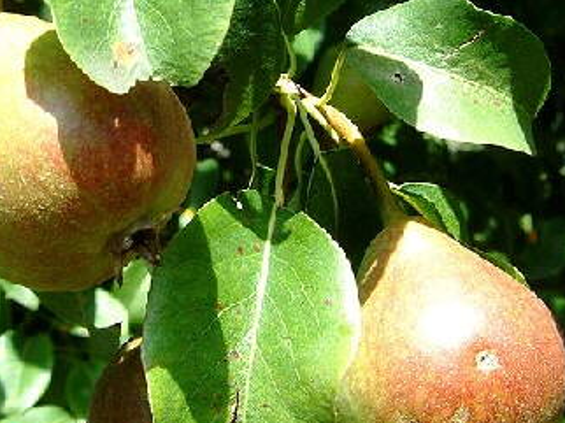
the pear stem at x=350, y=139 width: 5 mm
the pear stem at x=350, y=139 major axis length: 51 mm
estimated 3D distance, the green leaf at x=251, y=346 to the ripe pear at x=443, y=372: 46 mm
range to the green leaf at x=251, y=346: 456 mm
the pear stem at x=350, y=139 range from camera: 526 mm
